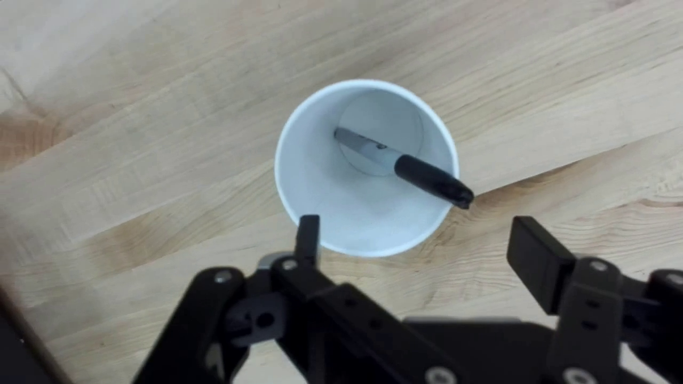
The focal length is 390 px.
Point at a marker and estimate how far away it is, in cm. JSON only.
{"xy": [416, 171], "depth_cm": 19.2}
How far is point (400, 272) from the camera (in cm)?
32.6
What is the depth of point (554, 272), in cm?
12.9
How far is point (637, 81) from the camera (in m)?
0.249
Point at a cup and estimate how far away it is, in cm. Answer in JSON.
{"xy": [380, 215], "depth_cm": 23.4}
